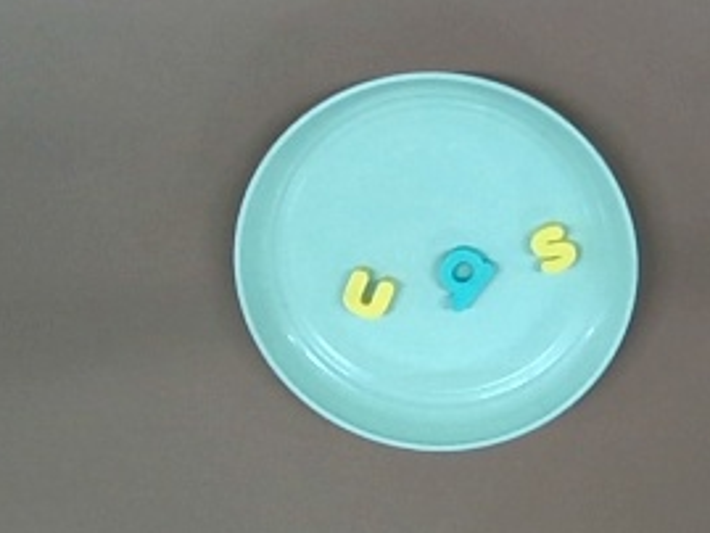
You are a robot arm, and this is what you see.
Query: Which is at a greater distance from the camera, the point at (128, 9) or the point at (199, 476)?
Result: The point at (199, 476) is farther.
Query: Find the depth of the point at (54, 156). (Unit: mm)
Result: Maybe 540 millimeters.
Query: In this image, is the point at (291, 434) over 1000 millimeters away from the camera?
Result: No.
